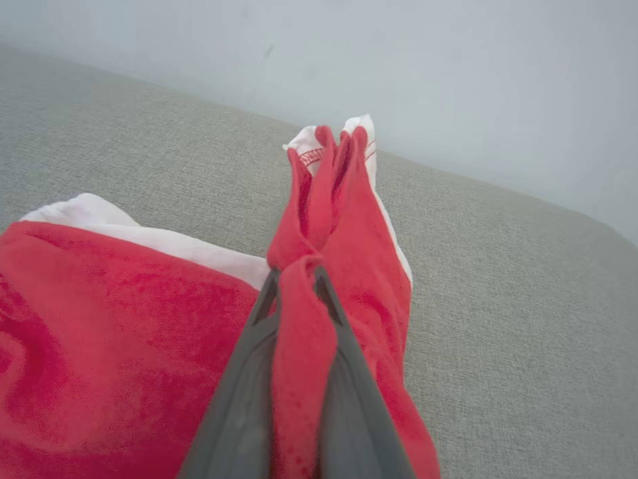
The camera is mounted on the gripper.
Question: Estimate the camera's range to the garment at <97, 315>. Roughly is fine. Use a full sentence.
Answer: From the viewpoint of this photo, the garment at <97, 315> is 5 inches away.

Question: Which is the far one, the spot at pixel <470, 313> or the spot at pixel <523, 275>? Use a full sentence.
Answer: Of the spot at pixel <470, 313> and the spot at pixel <523, 275>, the one with the larger depth is the spot at pixel <523, 275>.

Question: What depth does the camera see the spot at pixel <417, 135> at? Roughly is fine. Use a full sentence.
Answer: The distance from the camera to the spot at pixel <417, 135> is 18 inches.

Question: Along the optical axis, what's the offset from the spot at pixel <127, 174> to the spot at pixel <220, 57>? Roughly is fine. Use a full sentence.
Answer: How much farther the spot at pixel <220, 57> is than the spot at pixel <127, 174> from the camera: 8 inches.

Question: Work out how far the spot at pixel <531, 172> is from the camera's viewpoint. Roughly is fine. Use a full sentence.
Answer: The spot at pixel <531, 172> appears at a camera distance of 19 inches.

Question: Say how far the garment at <97, 315> is from the spot at pixel <220, 57>. Roughly is fine. Use a full sentence.
Answer: The distance separating the garment at <97, 315> and the spot at pixel <220, 57> is roughly 16 inches.

Question: Judging from the image, how far is the spot at pixel <470, 313> from the spot at pixel <417, 135>? Roughly is fine. Reply in plain English.
Answer: Straight-line distance, the spot at pixel <470, 313> to the spot at pixel <417, 135>: 12 inches.

Question: Need depth of the spot at pixel <258, 84> from the camera. Roughly is fine. Use a full sentence.
Answer: The spot at pixel <258, 84> sits 17 inches from the camera.

